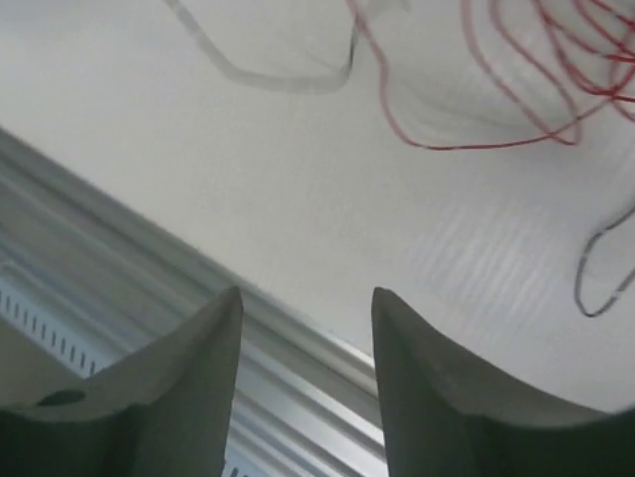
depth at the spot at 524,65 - 9 inches.
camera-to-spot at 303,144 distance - 11 inches.
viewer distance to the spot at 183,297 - 14 inches.
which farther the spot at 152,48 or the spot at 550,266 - The spot at 152,48.
